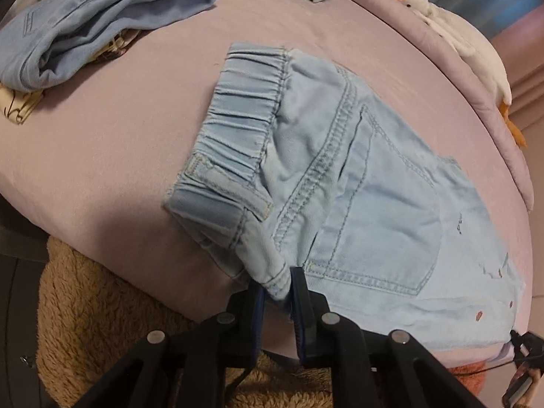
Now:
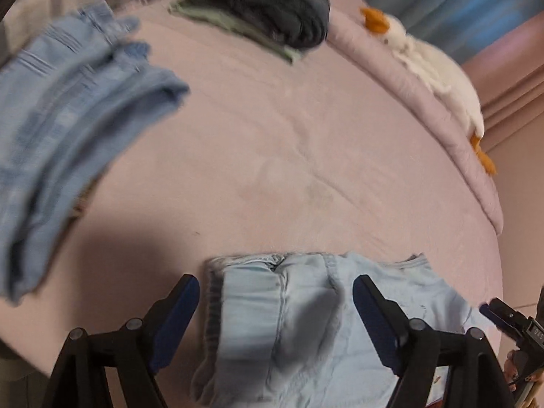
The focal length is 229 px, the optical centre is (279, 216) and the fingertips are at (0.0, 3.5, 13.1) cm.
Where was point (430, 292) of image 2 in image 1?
[463, 201]
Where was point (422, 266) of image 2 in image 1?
[452, 163]
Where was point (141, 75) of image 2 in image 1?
out of view
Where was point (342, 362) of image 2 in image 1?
[360, 197]
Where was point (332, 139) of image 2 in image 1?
[350, 47]
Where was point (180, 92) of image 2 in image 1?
out of view
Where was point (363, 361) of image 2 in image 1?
[393, 213]
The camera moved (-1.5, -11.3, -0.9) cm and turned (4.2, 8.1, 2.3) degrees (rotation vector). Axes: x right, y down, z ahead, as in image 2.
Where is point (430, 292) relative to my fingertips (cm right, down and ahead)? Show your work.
Same point in image 1: (463, 201)
Lens distortion: too large to triangulate
Depth ≈ 24.7 cm
Right of the camera ≈ 20.3 cm
Down from the camera ≈ 10.2 cm
From the fingertips = (right, down, depth) - fingertips = (20.3, 10.2, 24.7) - (0.0, 3.5, 13.1) = (20.3, 6.7, 11.6) cm
Between the fingers? no
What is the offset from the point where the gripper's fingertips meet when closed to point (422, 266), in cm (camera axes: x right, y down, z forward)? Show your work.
Same point in image 1: (452, 163)
Lens distortion: too large to triangulate
Depth ≈ 24.2 cm
Right of the camera ≈ 17.9 cm
Down from the camera ≈ 6.2 cm
From the fingertips = (right, down, depth) - fingertips = (17.9, 6.2, 24.2) - (0.0, 3.5, 13.1) = (17.9, 2.7, 11.1) cm
Between the fingers? no
